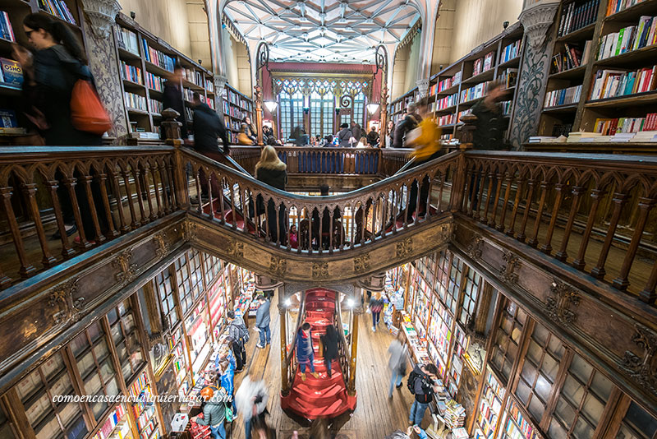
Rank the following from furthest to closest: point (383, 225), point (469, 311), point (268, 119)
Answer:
point (268, 119)
point (469, 311)
point (383, 225)

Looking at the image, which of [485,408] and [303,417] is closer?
[485,408]

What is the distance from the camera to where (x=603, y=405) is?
201cm

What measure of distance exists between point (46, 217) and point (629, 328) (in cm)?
470

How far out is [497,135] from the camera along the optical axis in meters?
3.46

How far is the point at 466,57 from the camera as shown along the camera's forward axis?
5602mm

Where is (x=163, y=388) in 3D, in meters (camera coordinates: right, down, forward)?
(-2.27, 2.33, 3.73)

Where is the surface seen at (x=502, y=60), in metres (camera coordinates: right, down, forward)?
(2.96, -2.71, 4.61)

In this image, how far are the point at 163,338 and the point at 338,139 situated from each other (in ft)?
22.8

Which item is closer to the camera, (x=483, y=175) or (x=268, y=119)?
(x=483, y=175)

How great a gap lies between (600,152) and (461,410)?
3688 millimetres

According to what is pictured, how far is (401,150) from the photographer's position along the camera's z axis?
208 inches

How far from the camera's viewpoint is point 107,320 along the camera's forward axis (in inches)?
107

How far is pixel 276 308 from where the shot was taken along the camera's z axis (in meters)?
7.57

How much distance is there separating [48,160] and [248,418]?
3.63 m

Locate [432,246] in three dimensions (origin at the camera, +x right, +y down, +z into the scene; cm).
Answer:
(123, 32, 321)

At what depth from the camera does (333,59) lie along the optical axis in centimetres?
1391

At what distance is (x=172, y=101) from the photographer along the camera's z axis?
12.8 feet

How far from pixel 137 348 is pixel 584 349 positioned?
4.28 meters

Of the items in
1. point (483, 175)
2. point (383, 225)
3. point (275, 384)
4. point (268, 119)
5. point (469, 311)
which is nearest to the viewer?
point (483, 175)

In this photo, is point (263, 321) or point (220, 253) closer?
point (220, 253)

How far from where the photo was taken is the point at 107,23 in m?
3.66

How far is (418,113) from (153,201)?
3826 millimetres
